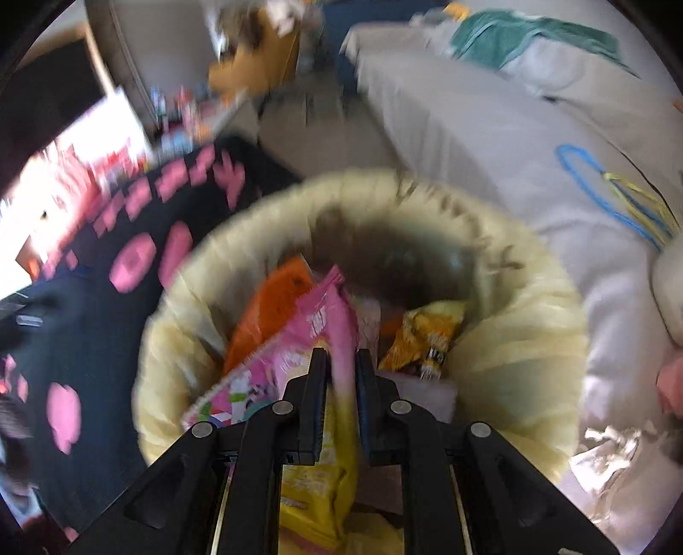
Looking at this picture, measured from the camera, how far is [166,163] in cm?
30.2

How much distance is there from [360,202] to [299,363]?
101 millimetres

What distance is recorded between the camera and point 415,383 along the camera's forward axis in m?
0.115

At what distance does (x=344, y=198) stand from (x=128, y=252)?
225mm

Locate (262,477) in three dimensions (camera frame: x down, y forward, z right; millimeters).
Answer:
(47, 52, -19)

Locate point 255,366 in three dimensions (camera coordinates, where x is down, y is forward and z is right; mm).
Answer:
(36, 115, -40)

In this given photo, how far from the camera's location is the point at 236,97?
98.4cm

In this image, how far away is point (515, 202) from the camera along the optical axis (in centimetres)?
27.7

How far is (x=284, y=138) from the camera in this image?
1.388 m

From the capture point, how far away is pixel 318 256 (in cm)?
17.1

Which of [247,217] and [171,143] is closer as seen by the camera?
[247,217]

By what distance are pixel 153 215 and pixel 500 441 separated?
32.7 centimetres

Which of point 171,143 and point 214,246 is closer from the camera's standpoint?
point 214,246

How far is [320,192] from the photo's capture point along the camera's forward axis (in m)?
0.163

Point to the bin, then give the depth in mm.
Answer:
(512, 363), 94 mm

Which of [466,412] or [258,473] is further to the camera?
[466,412]

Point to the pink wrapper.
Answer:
[329, 308]

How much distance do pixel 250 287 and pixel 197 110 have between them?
1.143 meters

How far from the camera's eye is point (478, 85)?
54.8 cm
